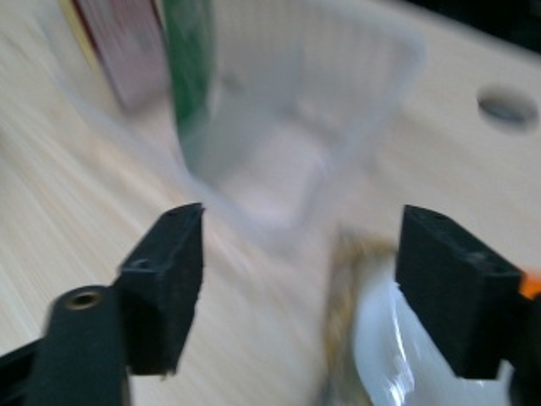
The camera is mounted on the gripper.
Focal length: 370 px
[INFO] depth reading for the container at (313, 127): 12.2 inches
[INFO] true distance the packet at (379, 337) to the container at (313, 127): 6.8 inches
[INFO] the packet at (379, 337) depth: 8.3 inches
